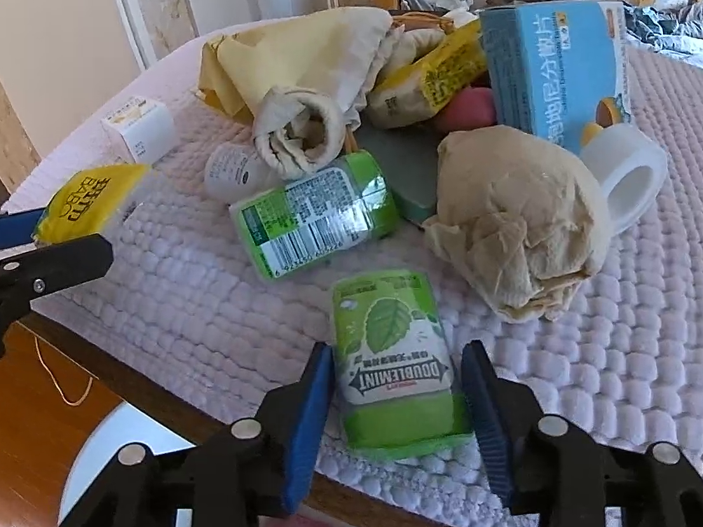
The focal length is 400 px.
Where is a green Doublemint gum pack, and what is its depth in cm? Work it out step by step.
Pixel: (393, 342)
Edge pixels: (335, 379), (448, 350)
Size in pixels = sqrt((448 - 335)^2 + (379 - 350)^2) = 117 px
Actual size: about 3.3 cm
Depth = focal length * actual size / size in pixels = 400 * 3.3 / 117 = 11.3 cm
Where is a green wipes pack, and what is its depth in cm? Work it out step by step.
Pixel: (316, 215)
Edge pixels: (244, 244), (388, 185)
Size in pixels = sqrt((388 - 244)^2 + (244 - 185)^2) = 156 px
Actual size: about 6.3 cm
Depth = focal length * actual size / size in pixels = 400 * 6.3 / 156 = 16.2 cm
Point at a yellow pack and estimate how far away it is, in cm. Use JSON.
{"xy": [81, 203], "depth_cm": 15.0}
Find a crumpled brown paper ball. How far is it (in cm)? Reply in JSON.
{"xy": [515, 222], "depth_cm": 11.8}
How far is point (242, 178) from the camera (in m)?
0.168
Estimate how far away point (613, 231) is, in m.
0.161
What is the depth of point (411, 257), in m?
0.164
